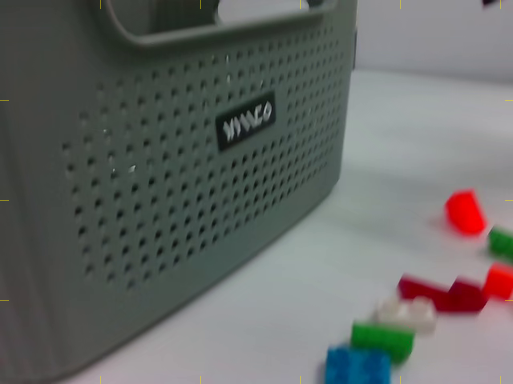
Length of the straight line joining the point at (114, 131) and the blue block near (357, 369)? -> 16.4 cm
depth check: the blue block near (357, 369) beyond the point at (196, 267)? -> no
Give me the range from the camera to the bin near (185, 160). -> 26.4 cm
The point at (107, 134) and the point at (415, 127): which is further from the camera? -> the point at (415, 127)
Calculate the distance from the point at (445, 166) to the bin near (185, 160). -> 32.8 cm
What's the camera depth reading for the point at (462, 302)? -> 29.3 cm
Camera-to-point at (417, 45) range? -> 87.2 cm
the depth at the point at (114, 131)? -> 22.7 cm
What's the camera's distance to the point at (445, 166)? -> 49.7 cm
